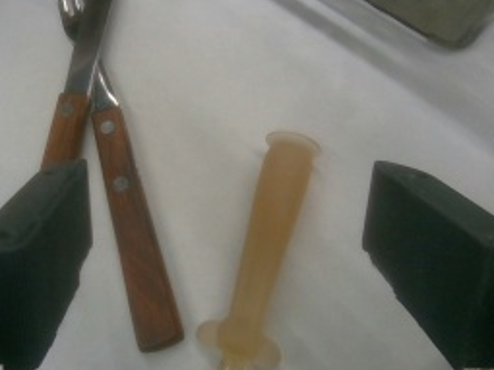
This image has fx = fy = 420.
(1) I'd like the real length of the tan handle at 154,310, please. Roughly is fine.
Solution: 10 centimeters.
